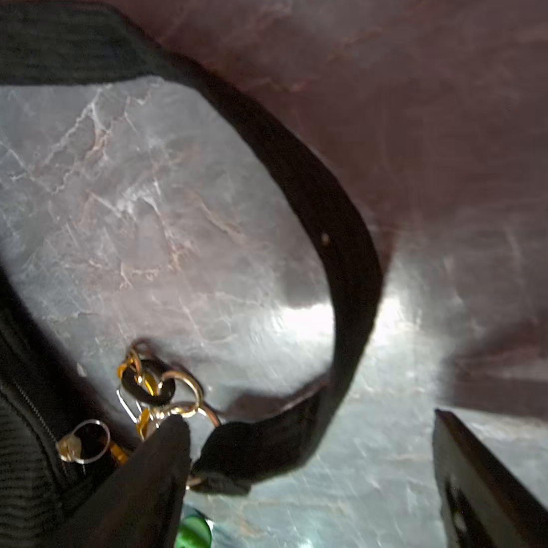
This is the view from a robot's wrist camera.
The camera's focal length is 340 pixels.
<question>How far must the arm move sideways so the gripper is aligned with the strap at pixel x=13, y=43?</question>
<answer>93 millimetres left</answer>
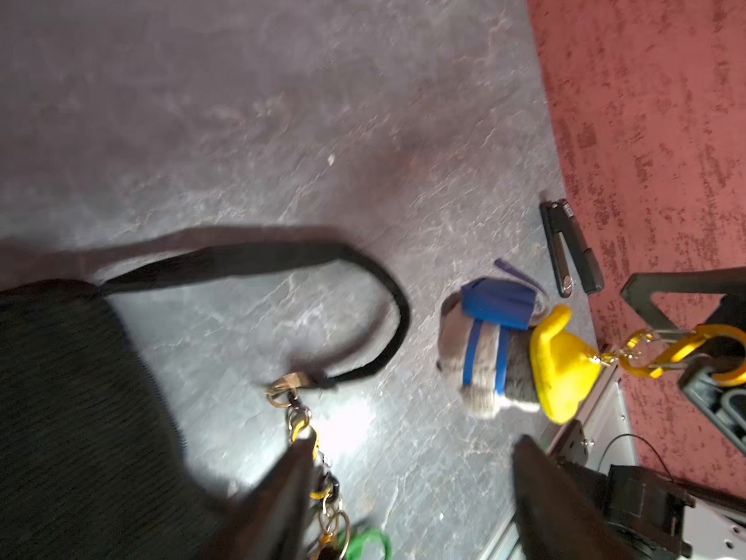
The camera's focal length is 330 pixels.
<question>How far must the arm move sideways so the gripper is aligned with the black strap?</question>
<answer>133 millimetres left</answer>
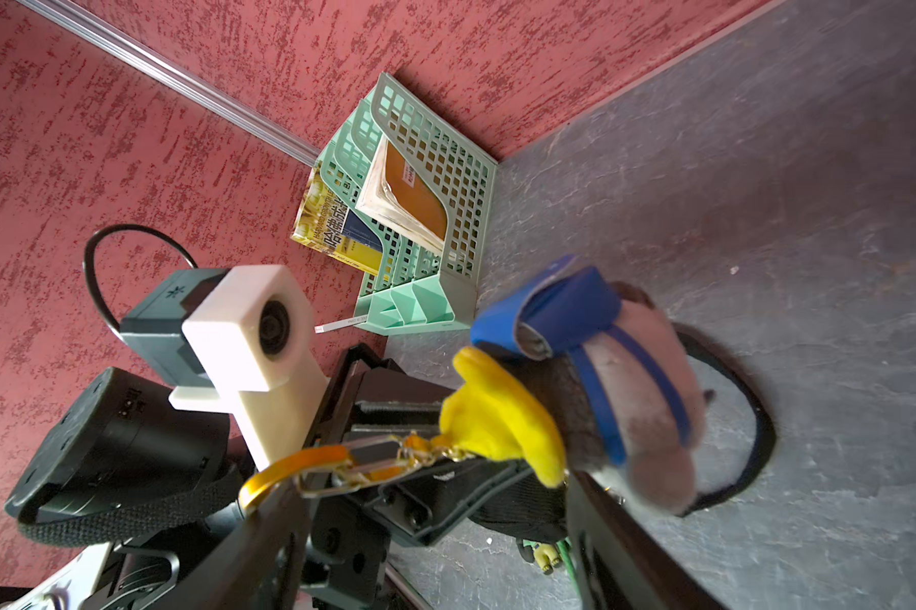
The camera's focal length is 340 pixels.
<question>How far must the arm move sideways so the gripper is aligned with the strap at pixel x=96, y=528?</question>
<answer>146 millimetres left</answer>
